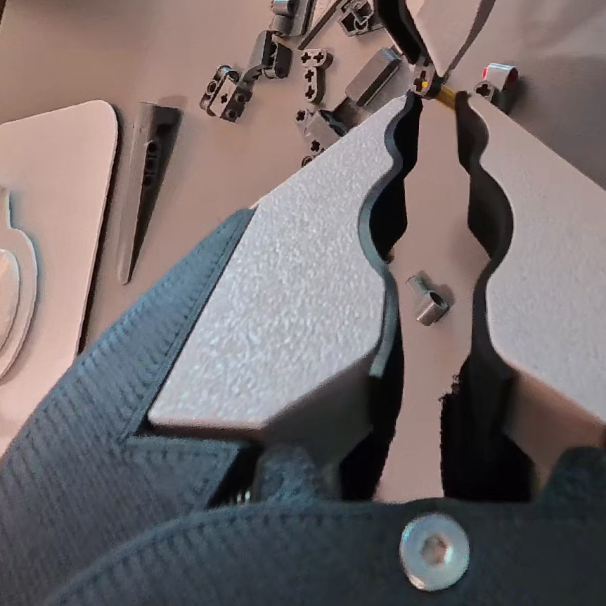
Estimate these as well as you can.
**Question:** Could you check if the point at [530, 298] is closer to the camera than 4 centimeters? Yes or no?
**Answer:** no

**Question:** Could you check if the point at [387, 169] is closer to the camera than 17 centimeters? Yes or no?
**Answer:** yes

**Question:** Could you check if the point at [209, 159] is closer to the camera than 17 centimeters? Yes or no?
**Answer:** no

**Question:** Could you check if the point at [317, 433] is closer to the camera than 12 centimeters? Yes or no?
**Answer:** yes

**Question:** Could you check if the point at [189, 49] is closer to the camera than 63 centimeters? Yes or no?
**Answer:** yes

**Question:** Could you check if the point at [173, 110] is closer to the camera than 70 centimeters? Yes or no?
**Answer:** yes

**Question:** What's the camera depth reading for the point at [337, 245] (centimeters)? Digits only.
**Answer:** 8.9

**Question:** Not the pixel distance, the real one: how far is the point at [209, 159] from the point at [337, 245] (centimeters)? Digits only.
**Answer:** 19.1

